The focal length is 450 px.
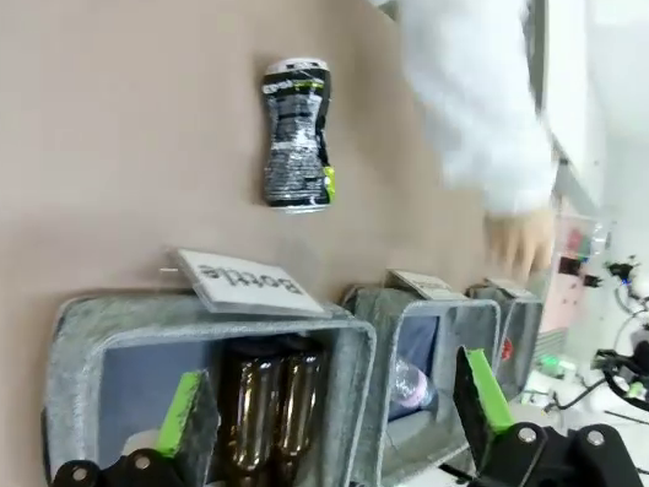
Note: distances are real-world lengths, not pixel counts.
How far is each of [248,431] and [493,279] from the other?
646 millimetres

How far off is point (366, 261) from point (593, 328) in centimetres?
318.3

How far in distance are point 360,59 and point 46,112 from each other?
0.337m

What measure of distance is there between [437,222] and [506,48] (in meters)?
0.333

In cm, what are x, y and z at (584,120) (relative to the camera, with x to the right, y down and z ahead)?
(103.8, -49.5, 152.2)

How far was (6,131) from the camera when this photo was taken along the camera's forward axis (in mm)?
226

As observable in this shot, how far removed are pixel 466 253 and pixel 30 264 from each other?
0.658 metres

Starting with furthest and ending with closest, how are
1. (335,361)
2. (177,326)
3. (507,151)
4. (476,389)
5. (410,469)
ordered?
(410,469) → (335,361) → (507,151) → (177,326) → (476,389)

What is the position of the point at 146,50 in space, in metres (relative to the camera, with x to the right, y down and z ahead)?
(-0.131, -0.143, 0.290)

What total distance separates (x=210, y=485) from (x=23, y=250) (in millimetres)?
289

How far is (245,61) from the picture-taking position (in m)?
0.358

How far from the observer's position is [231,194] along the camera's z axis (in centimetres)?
37.1

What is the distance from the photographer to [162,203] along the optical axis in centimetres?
32.3

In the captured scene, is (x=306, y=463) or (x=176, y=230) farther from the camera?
(x=306, y=463)

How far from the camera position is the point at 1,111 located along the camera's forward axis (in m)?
0.221

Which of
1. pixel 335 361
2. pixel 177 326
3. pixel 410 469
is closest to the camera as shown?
pixel 177 326

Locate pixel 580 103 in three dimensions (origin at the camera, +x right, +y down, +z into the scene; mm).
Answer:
(971, -535, 1436)

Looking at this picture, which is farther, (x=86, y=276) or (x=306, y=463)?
(x=306, y=463)

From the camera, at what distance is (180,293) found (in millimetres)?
346

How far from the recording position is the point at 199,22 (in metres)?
0.318

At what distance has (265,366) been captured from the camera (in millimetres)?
366

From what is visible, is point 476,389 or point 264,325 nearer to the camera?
point 476,389

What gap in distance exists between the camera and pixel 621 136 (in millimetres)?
2754
